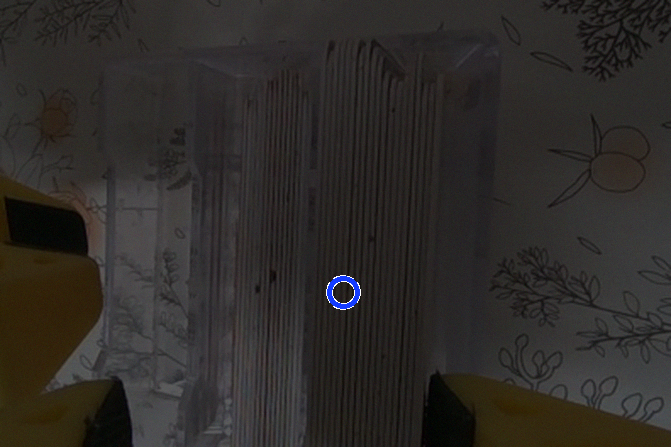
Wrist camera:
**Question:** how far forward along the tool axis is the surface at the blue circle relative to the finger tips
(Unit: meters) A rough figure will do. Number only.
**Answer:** 0.02

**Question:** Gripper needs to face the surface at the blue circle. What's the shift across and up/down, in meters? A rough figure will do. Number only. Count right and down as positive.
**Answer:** (+0.01, -0.01)

